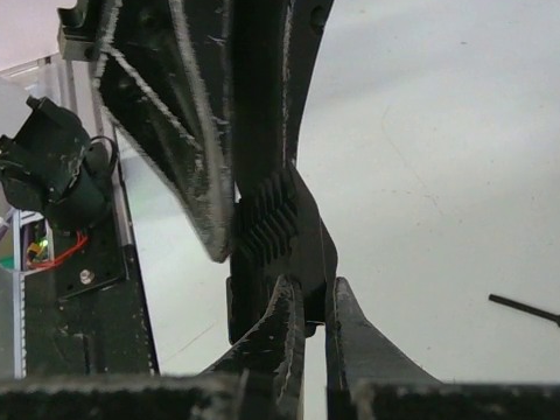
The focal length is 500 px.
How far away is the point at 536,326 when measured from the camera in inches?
16.66

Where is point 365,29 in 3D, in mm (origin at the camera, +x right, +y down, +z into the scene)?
(117, -243, 677)

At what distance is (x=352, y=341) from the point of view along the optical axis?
0.092 metres

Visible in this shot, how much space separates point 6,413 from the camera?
1.33 inches

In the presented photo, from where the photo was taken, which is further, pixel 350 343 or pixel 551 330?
pixel 551 330

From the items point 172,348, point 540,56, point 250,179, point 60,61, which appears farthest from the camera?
point 60,61

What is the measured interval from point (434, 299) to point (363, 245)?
0.088 meters

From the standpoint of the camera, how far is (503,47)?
24.28 inches

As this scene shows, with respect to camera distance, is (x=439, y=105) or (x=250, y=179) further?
(x=439, y=105)

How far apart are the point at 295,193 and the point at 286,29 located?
0.052m

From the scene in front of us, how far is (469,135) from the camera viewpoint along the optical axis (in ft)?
1.804

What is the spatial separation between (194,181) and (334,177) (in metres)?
0.388

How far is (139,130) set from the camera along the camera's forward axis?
7.33 inches

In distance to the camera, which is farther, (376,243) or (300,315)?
(376,243)

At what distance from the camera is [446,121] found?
56.7cm

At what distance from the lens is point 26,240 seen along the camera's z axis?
579 millimetres

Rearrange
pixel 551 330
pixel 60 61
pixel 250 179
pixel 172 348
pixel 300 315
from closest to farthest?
pixel 300 315 < pixel 250 179 < pixel 551 330 < pixel 172 348 < pixel 60 61

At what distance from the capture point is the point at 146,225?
0.560 m

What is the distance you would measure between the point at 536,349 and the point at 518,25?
1.422 ft

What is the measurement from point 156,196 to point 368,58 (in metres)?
0.316

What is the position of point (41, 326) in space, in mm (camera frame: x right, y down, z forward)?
(-234, 115, 509)

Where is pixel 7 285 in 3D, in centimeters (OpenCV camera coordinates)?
(-28.6, 8.0, 54.9)

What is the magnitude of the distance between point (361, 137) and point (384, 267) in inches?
6.65
